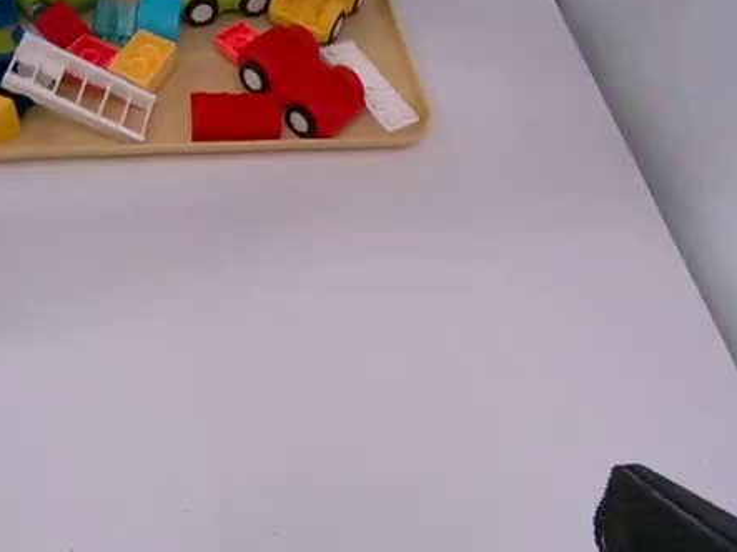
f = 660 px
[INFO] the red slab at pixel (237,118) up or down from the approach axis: down
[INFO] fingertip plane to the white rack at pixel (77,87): 395 millimeters
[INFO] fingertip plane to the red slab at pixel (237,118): 392 millimeters
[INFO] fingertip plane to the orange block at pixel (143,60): 421 millimeters
